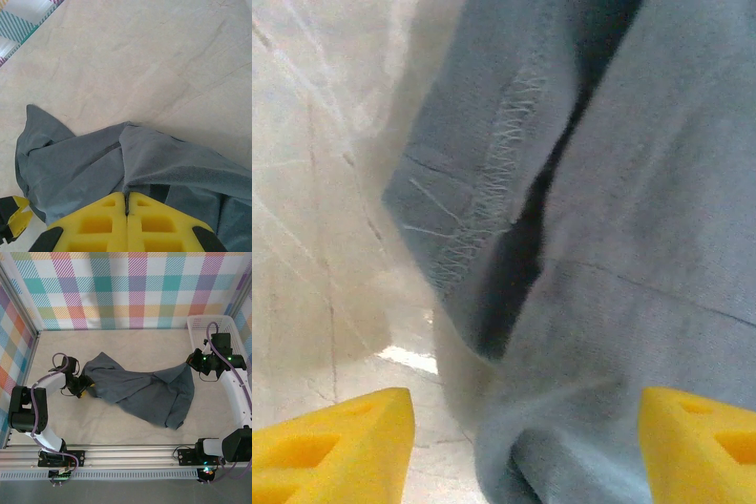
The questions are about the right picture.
1. Work out how much the end effector should move sideways and vertically to point at the seam stitching at pixel column 497, row 157. (in m)
left: 0.006, up: 0.053
2. Does the TCP fall short of the seam stitching at pixel column 497, row 157 after 0.033 m along its heading? Yes or no?
No
